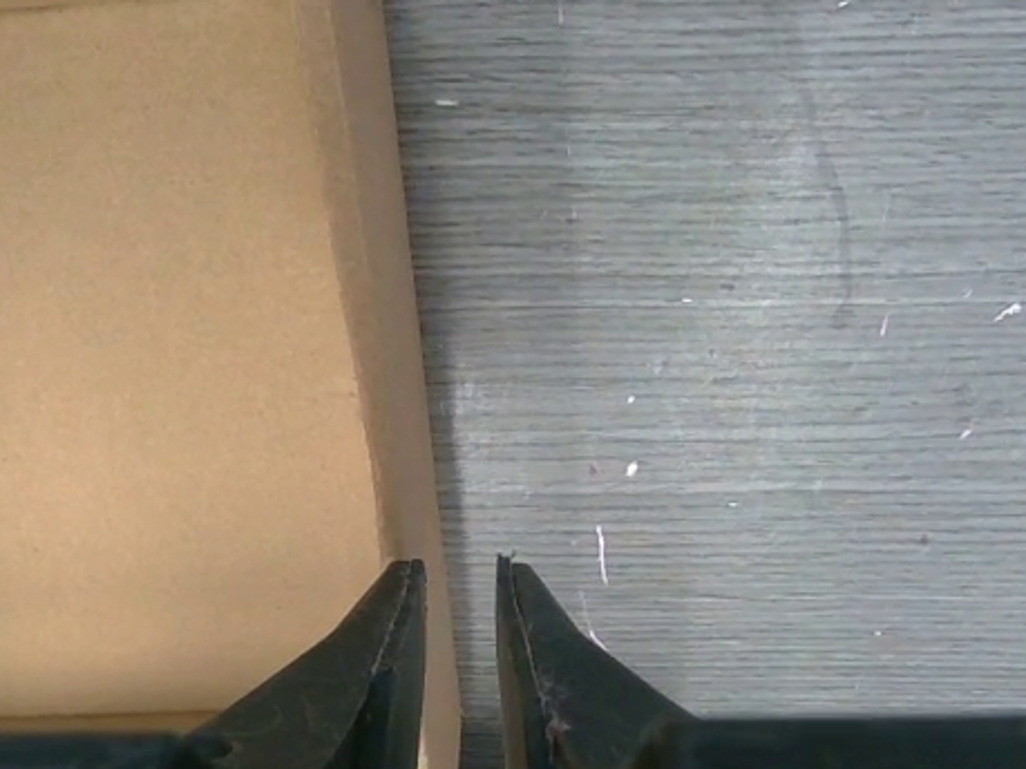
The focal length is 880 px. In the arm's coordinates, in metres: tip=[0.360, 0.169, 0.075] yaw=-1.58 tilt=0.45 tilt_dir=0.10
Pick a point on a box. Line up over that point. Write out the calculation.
Box: pixel (99, 448)
Spot straight below the gripper: (472, 437)
Gap right in the picture ≈ -0.090 m
Gap up in the picture ≈ -0.004 m
Picture right, in the arm's axes = (cos(yaw), sin(yaw)) = (cos(-1.58), sin(-1.58)) = (-0.009, -1.000)
Picture up, in the arm's axes = (-sin(yaw), cos(yaw)) = (1.000, -0.009)
Move = gap right × picture right + gap up × picture up = -0.090 × (-0.009, -1.000) + (-0.004) × (1.000, -0.009) = (-0.003, 0.090) m
New position = tip + move = (0.360, 0.169) + (-0.003, 0.090) = (0.357, 0.259) m
Length of the move = √((-0.003)² + 0.090²) = 0.090 m
Already lined up (within 0.02 m)? 0.090 ≥ 0.02, so no
